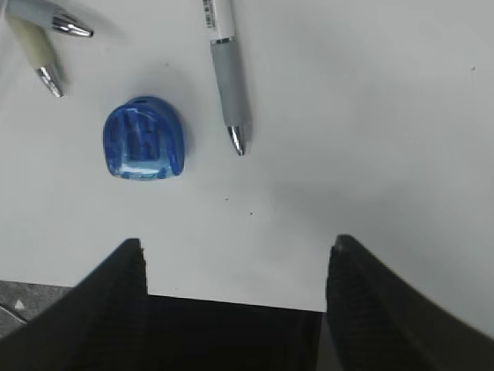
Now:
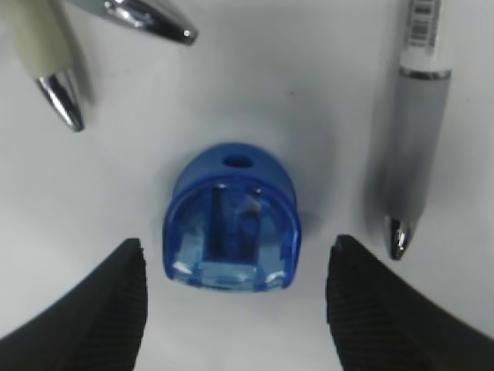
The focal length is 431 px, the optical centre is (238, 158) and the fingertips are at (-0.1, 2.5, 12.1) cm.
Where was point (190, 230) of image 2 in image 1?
[118, 145]
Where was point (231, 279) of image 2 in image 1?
[144, 172]
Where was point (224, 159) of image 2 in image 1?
[133, 101]
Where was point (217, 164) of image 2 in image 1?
[127, 103]
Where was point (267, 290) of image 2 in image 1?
[166, 177]
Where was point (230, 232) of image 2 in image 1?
[140, 144]
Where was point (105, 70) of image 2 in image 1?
[71, 63]
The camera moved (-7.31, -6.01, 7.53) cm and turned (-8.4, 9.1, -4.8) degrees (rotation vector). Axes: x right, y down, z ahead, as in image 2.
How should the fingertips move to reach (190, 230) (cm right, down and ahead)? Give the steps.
In image 1: (118, 145)
Lens distortion: small
With the camera's turn undone = (118, 145) rotated by (8.4, -9.1, 4.8) degrees = (42, 64)
Parallax in y = 64 - 230 = -166 px
Pixels from centre = 64 - 158 = -94 px
Depth = (focal length × move down - pixels from centre × move ahead) / parallax = (431 × (-6.01) - (-94) × 7.53) / (-166) = (-2590.31 - (-707.82)) / (-166) = -1882.49 / (-166) = 11.3 cm
Right of the camera = (x - centre x) × depth / focal length = (190 - 238) × 11.3 / 431 = -1.3 cm
Down from the camera = (y - centre y) × depth / focal length = (230 - 158) × 11.3 / 431 = 1.9 cm
From the fingertips = (right, down, depth) - fingertips = (-1.3, 1.9, 11.3) - (-0.1, 2.5, 12.1) = (-1.2, -0.6, -0.8) cm
Between the fingers? yes
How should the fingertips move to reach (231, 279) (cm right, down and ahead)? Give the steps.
In image 1: (144, 172)
Lens distortion: small
With the camera's turn undone = (144, 172) rotated by (8.4, -9.1, 4.8) degrees = (70, 96)
Parallax in y = 96 - 279 = -183 px
Pixels from centre = 96 - 158 = -62 px
Depth = (focal length × move down - pixels from centre × move ahead) / parallax = (431 × (-6.01) - (-62) × 7.53) / (-183) = (-2590.31 - (-466.86)) / (-183) = -2123.45 / (-183) = 11.6 cm
Right of the camera = (x - centre x) × depth / focal length = (231 - 238) × 11.6 / 431 = -0.2 cm
Down from the camera = (y - centre y) × depth / focal length = (279 - 158) × 11.6 / 431 = 3.3 cm
From the fingertips = (right, down, depth) - fingertips = (-0.2, 3.3, 11.6) - (-0.1, 2.5, 12.1) = (-0.1, 0.8, -0.5) cm
Between the fingers? yes
